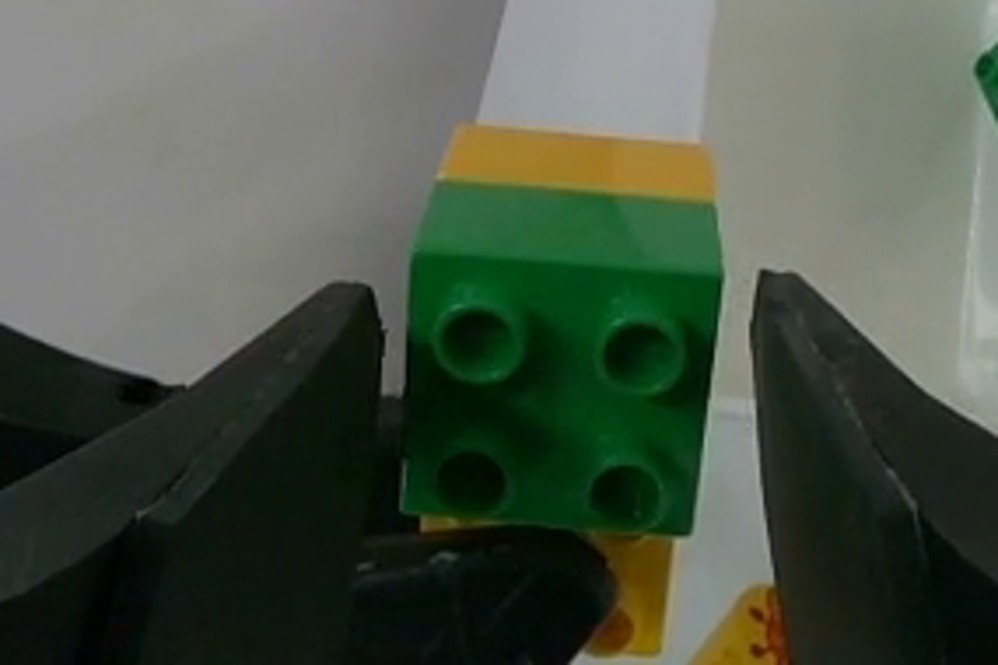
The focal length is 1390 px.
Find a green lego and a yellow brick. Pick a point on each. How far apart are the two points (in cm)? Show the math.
Green lego: at (562, 302), depth ≈ 14.0 cm
Yellow brick: at (484, 152), depth ≈ 16.5 cm
Difference in the image plane ≈ 1.8 cm
Depth difference = 16.5 - 14.0 = 2.5 cm
Distance = √(difference in the image plane² + depth difference²) = √(1.8² + 2.5²) = 3.1 cm
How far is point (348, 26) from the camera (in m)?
0.755
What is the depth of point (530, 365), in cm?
14.2
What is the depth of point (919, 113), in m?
0.387
